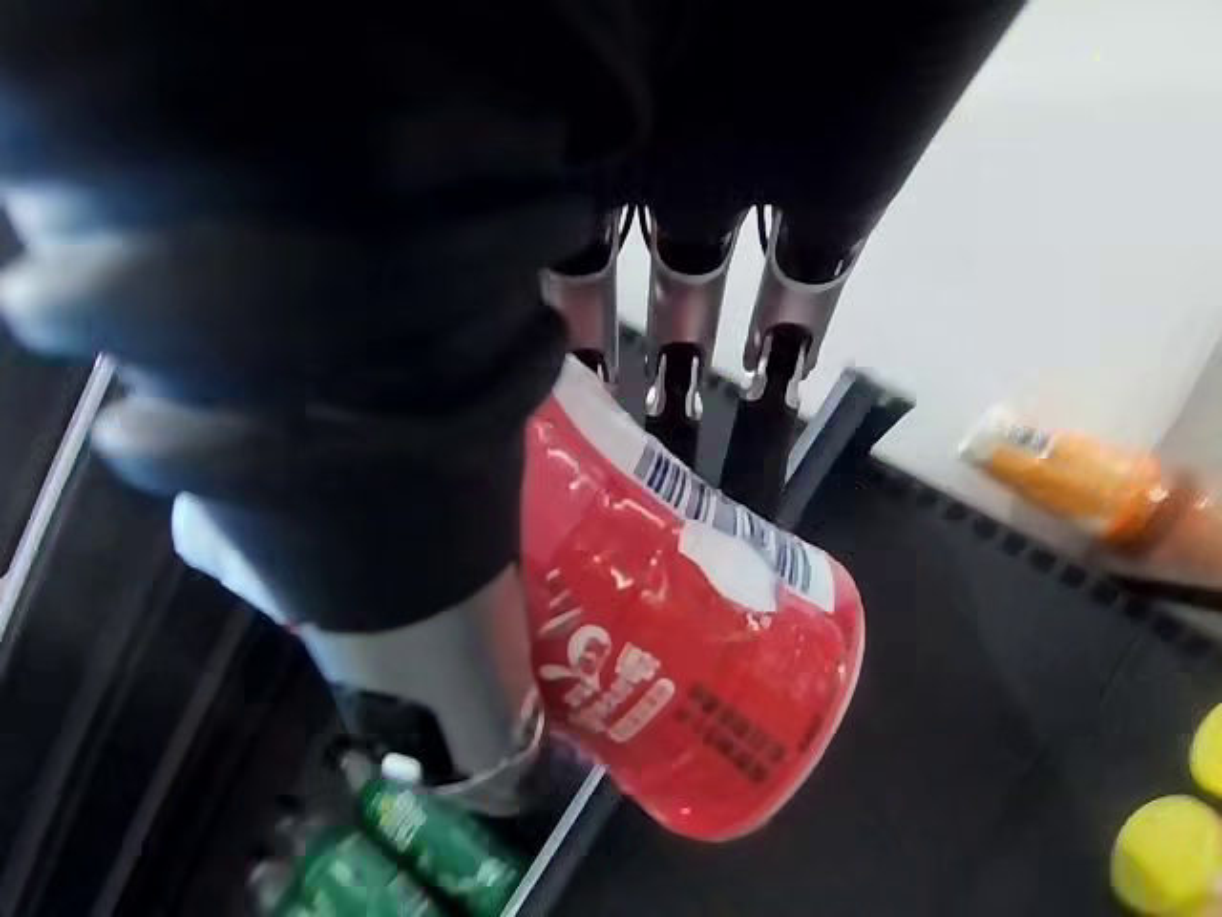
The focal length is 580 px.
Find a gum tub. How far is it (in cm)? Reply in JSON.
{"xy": [695, 669], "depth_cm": 9.1}
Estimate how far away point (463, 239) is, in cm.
4.9
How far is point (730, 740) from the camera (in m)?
0.093
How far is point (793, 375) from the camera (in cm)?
13.9
